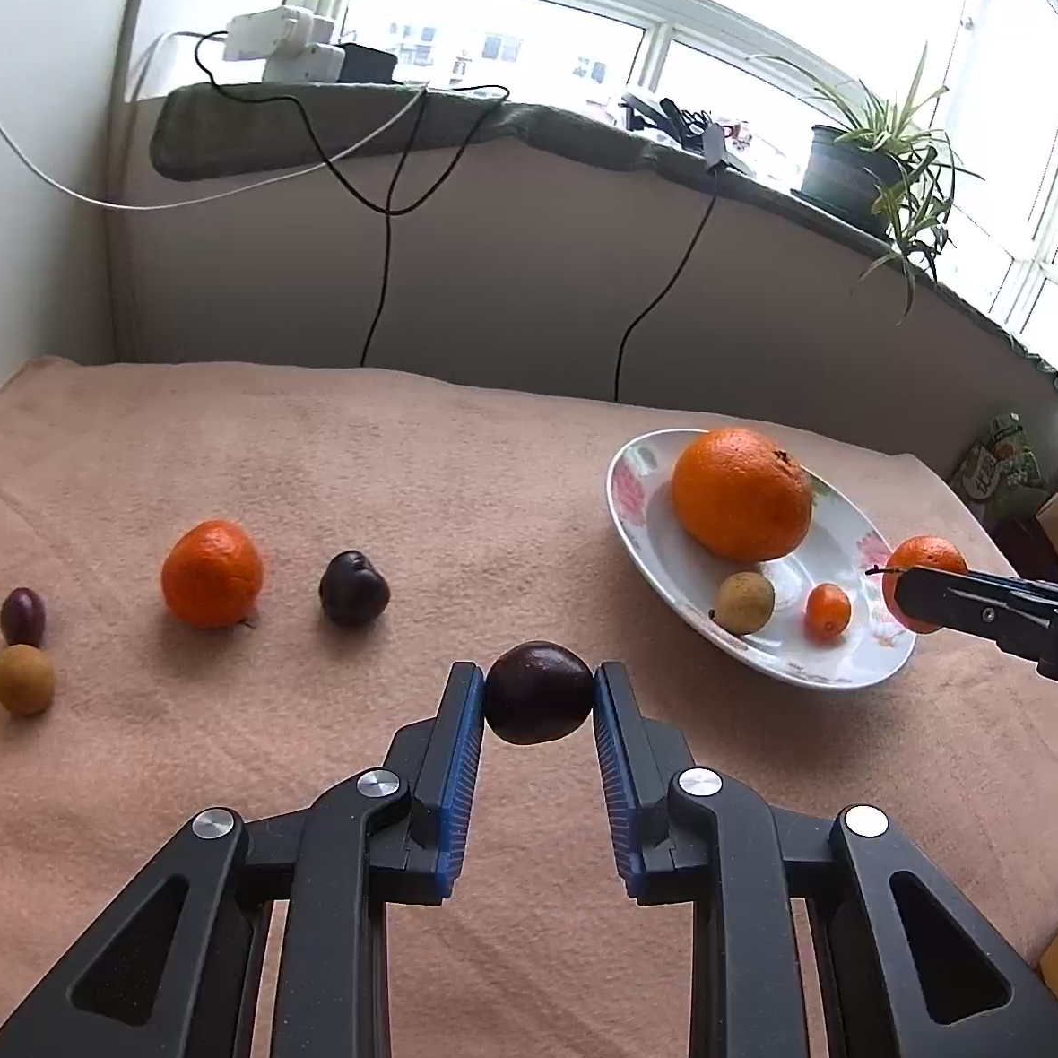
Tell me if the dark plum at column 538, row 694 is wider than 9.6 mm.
yep
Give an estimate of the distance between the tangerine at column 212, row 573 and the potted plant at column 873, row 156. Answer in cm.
65.2 cm
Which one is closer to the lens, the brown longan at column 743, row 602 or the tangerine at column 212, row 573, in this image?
Going with the tangerine.
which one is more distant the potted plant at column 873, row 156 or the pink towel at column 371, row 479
The potted plant, I'd say.
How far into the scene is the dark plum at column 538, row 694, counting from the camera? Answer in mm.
It's roughly 107 mm from the lens.
